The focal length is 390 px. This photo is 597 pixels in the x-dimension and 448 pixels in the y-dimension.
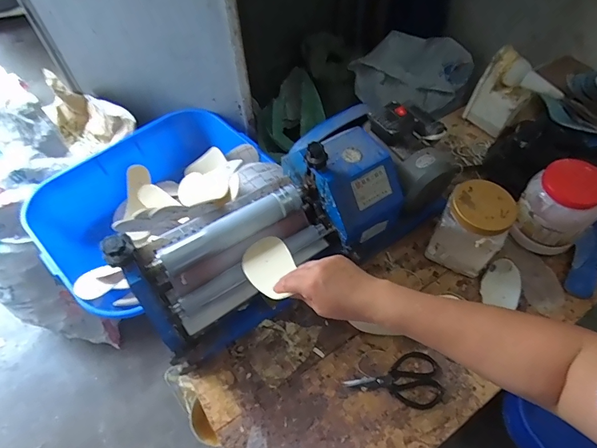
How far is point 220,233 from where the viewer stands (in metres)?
0.669

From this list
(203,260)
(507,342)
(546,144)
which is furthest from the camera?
(546,144)

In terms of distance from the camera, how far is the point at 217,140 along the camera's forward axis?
4.114ft

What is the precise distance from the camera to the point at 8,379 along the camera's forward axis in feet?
4.664

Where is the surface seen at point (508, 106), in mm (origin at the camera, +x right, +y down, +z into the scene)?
(538, -302, 958)

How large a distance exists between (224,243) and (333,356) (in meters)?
0.300

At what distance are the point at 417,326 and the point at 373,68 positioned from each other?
4.332 feet

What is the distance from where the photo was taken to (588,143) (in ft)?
3.024

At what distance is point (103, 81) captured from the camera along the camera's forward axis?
1.314m

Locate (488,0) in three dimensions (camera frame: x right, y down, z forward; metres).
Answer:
(0.694, -0.814, 1.371)

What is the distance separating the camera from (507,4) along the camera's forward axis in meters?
1.293

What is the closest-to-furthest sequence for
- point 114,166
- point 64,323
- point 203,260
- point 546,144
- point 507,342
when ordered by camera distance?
point 507,342 → point 203,260 → point 546,144 → point 114,166 → point 64,323

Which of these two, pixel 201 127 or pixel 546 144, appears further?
pixel 201 127

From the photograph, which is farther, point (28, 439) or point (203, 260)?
point (28, 439)

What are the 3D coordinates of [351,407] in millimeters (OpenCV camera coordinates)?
(94, 325, 678)

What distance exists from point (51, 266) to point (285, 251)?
2.085 ft

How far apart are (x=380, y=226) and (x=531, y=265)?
1.163 feet

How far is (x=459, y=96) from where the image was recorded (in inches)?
61.21

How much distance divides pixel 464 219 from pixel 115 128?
1.135 meters

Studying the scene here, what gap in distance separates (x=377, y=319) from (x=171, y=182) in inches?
39.65

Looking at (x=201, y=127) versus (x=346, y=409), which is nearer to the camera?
(x=346, y=409)

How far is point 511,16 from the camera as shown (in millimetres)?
1308

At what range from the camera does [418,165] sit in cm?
75.6
